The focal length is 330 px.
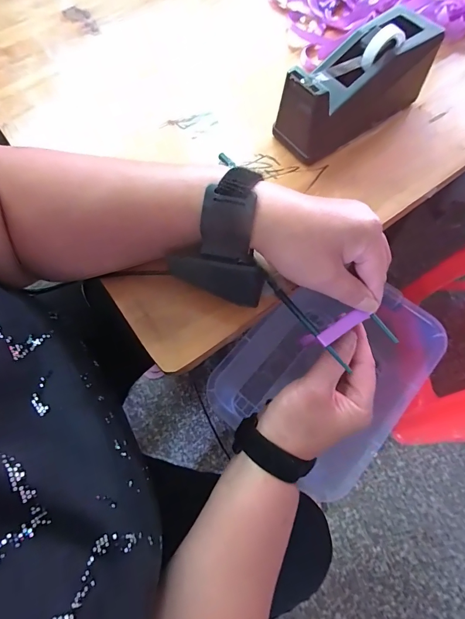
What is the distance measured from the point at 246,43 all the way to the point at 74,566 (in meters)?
0.576

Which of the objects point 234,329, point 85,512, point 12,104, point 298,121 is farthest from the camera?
point 12,104

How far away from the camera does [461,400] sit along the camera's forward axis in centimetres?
64.2

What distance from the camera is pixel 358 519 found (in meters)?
0.824

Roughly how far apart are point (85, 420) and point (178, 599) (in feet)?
0.511

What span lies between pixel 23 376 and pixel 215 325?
13.8 cm

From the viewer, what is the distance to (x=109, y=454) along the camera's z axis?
0.744ft

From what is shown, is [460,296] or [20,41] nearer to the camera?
[20,41]

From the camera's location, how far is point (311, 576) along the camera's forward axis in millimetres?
432

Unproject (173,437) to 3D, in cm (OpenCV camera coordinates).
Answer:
(-16.4, 35.4, 92.0)

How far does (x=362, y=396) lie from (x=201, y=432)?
0.735 meters

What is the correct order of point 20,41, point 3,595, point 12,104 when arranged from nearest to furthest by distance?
1. point 3,595
2. point 12,104
3. point 20,41

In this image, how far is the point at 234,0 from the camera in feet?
1.492

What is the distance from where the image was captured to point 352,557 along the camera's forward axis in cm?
79.3

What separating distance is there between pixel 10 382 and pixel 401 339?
2.514ft

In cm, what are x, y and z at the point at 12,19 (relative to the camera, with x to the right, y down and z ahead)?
(-30.0, -39.6, 45.5)

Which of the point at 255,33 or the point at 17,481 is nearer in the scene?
the point at 17,481

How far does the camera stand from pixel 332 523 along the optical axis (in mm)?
823

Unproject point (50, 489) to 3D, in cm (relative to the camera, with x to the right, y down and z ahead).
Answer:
(-9.8, 9.7, 17.9)

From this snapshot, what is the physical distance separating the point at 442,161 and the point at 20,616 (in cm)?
45.2

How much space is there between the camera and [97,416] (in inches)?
9.38

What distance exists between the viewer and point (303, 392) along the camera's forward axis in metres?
0.258
